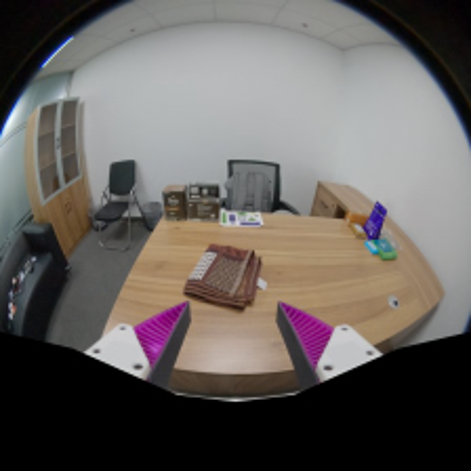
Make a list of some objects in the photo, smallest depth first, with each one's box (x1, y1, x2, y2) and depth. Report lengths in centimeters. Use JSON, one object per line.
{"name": "folded brown patterned cloth", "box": [183, 244, 261, 309], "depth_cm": 50.4}
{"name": "green packet", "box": [374, 240, 397, 261], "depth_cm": 66.3}
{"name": "brown cardboard box", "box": [162, 185, 187, 221], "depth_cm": 73.7}
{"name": "purple package", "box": [364, 202, 387, 240], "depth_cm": 75.7}
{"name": "brown cardboard box", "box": [187, 198, 221, 221], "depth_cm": 77.9}
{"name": "white printed paper", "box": [219, 208, 263, 227], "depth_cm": 85.3}
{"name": "orange box", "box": [345, 212, 368, 227], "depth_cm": 85.8}
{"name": "gray mesh office chair", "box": [227, 160, 301, 214], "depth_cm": 137.2}
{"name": "wooden side cabinet", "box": [311, 181, 347, 219], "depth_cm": 144.1}
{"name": "gray mesh office chair", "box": [95, 160, 139, 250], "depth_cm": 165.5}
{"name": "black trash bin", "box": [141, 202, 162, 231], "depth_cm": 193.7}

